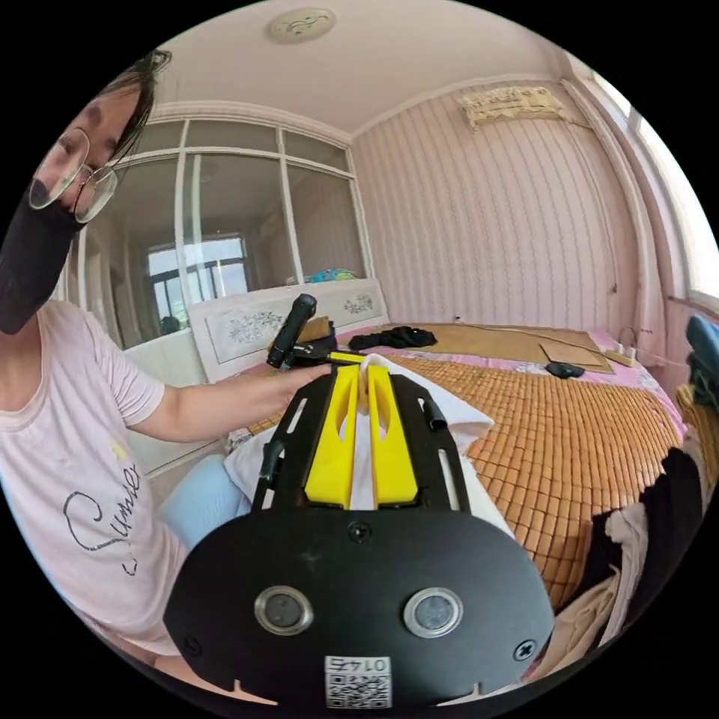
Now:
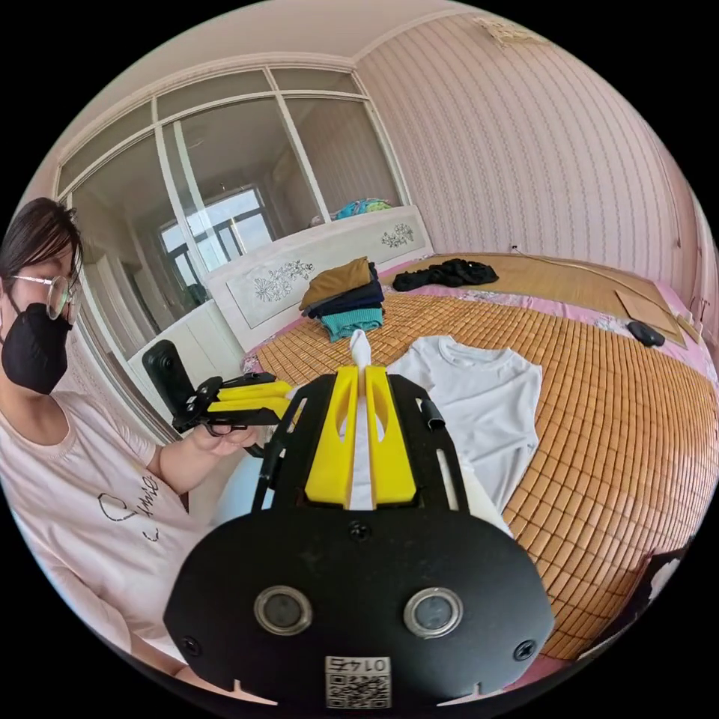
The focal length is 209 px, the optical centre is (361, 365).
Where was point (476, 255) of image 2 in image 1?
[423, 324]
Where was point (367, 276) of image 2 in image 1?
[326, 331]
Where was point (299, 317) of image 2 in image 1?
[263, 362]
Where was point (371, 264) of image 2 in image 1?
[330, 322]
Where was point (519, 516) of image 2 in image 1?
hidden
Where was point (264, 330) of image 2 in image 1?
[231, 367]
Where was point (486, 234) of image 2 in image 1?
[435, 306]
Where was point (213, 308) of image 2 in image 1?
[188, 336]
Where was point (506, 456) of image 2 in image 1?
hidden
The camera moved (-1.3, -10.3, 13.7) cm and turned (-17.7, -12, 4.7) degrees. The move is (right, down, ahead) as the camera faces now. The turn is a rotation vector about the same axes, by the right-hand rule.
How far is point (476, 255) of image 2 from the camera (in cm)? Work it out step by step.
Same point in image 1: (423, 324)
Lens distortion: too large to triangulate
Estimated depth: about 131.5 cm
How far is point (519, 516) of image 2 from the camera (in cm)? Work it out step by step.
Same point in image 1: hidden, so can't triangulate
Estimated depth: about 19.3 cm
